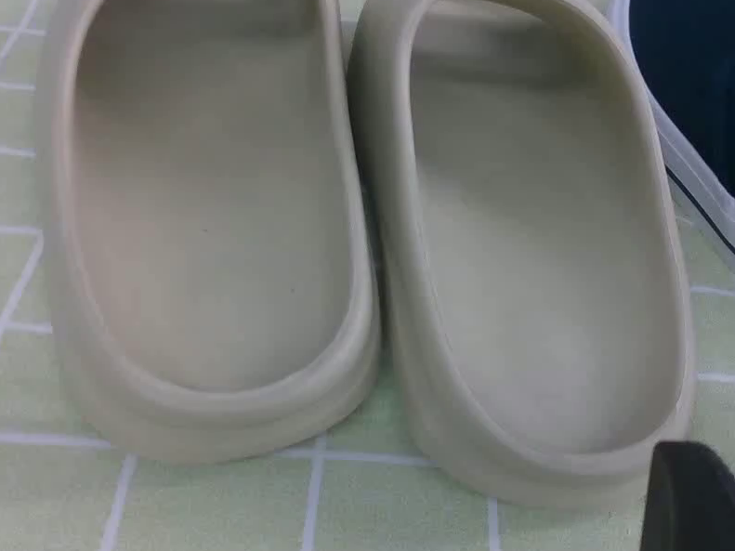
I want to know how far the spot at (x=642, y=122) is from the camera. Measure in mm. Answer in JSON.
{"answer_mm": 271}
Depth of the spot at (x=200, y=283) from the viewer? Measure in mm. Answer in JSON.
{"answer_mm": 254}
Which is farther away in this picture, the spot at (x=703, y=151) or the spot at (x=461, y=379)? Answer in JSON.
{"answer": "spot at (x=703, y=151)"}
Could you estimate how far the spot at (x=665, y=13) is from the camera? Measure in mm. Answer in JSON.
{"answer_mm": 337}
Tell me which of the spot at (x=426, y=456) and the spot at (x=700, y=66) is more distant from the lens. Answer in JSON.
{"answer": "spot at (x=700, y=66)"}
